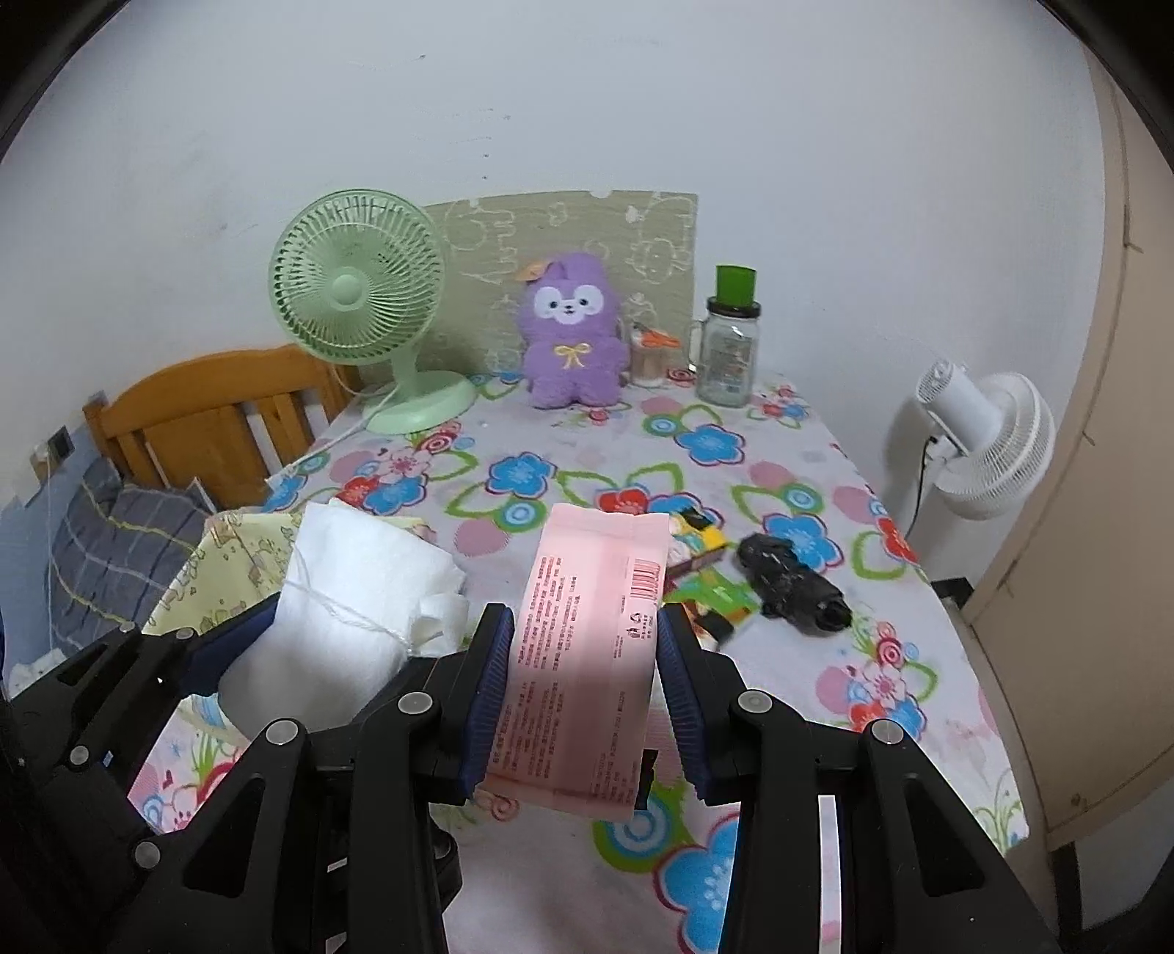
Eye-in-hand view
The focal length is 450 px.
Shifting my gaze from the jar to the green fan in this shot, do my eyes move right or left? left
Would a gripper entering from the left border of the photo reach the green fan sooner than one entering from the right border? yes
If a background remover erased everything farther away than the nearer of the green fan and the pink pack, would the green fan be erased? yes
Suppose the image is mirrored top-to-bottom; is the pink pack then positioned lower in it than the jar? no
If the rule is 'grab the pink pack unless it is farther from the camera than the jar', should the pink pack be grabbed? yes
